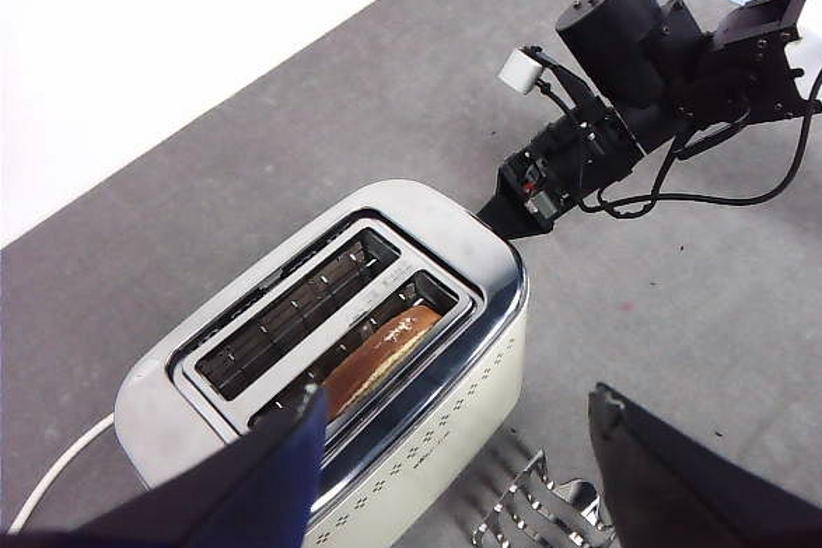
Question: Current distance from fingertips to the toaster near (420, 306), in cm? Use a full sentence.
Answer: Right now, the toaster near (420, 306) is 27.3 centimetres from the gripper tips.

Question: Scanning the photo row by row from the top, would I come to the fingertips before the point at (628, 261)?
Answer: No.

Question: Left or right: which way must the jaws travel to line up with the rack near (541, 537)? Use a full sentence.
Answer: To grasp the rack near (541, 537), the jaws have to slide right.

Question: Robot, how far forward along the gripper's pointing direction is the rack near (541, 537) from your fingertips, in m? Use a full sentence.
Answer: Looking down the gripper's axis, the fingertips are behind the rack near (541, 537) by 0.272 metres.

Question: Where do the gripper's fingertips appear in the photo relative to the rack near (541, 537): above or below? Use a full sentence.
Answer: The gripper's fingertips appear above the rack near (541, 537) in the photo.

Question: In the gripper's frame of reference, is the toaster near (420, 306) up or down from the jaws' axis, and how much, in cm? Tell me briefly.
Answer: You'd move 8.7 centimetres down.

